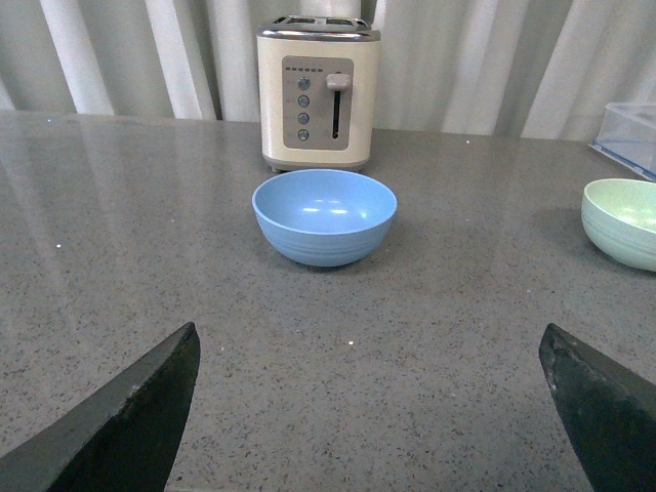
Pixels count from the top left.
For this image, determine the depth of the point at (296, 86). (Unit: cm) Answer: 49.9 cm
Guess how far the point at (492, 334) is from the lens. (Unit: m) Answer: 0.320 m
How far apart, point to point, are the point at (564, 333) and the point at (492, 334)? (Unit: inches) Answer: 9.5 in
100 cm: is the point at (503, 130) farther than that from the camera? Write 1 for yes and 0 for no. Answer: 0
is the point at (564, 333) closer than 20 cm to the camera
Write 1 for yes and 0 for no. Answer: 1
